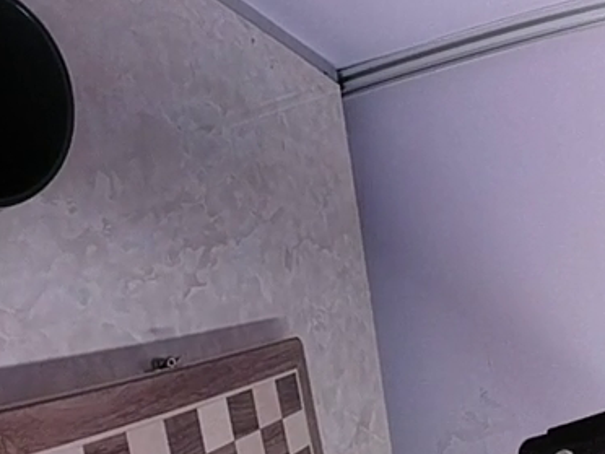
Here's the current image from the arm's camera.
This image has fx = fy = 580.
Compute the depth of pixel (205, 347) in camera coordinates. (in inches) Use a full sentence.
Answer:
The distance between the lens and pixel (205, 347) is 15.6 inches.
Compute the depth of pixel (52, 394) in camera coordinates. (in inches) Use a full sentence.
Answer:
The distance between the lens and pixel (52, 394) is 10.9 inches.
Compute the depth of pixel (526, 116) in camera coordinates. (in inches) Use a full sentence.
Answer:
The distance between the lens and pixel (526, 116) is 26.7 inches.
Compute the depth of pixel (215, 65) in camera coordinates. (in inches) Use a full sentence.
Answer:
The distance between the lens and pixel (215, 65) is 18.9 inches.
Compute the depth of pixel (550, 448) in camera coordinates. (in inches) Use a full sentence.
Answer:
The distance between the lens and pixel (550, 448) is 5.8 inches.
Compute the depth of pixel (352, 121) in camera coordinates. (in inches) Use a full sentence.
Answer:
The distance between the lens and pixel (352, 121) is 31.5 inches.
